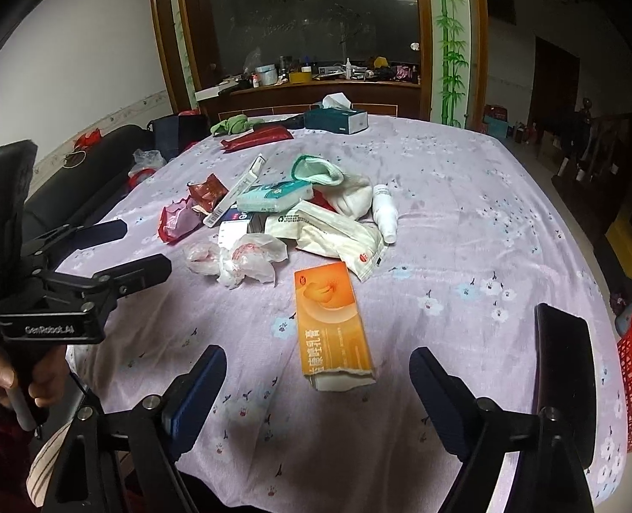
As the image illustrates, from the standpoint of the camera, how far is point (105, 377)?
169mm

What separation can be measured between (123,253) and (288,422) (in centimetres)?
34.8

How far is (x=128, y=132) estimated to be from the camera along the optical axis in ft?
3.505

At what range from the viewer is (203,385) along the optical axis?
0.080m

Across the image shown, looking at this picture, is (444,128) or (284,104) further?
(284,104)

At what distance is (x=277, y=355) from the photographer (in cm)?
19.2

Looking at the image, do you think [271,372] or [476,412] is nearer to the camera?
[476,412]

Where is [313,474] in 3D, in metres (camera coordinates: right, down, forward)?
(-0.002, 0.133, 0.120)

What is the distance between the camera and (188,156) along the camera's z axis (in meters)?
0.606

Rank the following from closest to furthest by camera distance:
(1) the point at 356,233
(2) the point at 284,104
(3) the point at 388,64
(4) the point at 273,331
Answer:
(4) the point at 273,331 < (1) the point at 356,233 < (3) the point at 388,64 < (2) the point at 284,104

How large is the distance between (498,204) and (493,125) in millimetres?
4117

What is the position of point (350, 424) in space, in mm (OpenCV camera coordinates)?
(23, 110, 146)

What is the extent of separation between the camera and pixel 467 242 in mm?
269

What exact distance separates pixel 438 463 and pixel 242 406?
14.2cm

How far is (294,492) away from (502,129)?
4598mm

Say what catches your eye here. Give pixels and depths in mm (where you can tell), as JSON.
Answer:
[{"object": "orange box", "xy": [332, 324], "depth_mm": 183}, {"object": "black phone", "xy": [565, 367]}]

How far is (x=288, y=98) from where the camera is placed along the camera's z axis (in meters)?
1.092

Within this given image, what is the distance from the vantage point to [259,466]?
4.87 inches
